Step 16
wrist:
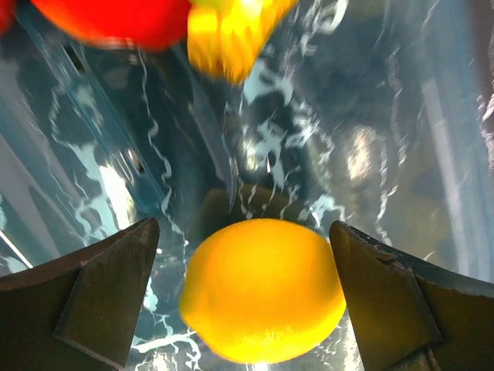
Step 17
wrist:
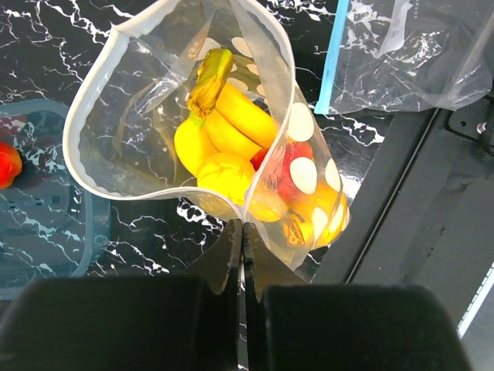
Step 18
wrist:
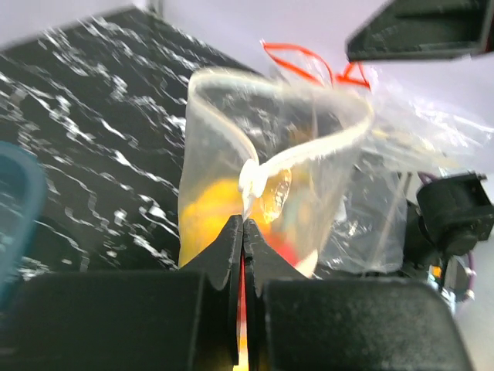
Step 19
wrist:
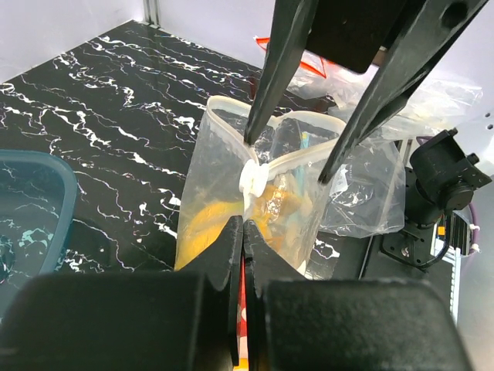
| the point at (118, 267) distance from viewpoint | 15.3 in |
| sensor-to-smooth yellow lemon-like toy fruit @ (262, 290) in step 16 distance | 5.1 in |
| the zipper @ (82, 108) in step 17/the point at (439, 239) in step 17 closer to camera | the zipper @ (82, 108) in step 17 |
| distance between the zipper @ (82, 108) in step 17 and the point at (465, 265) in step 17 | 15.6 in |
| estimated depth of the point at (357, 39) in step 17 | 14.3 in |
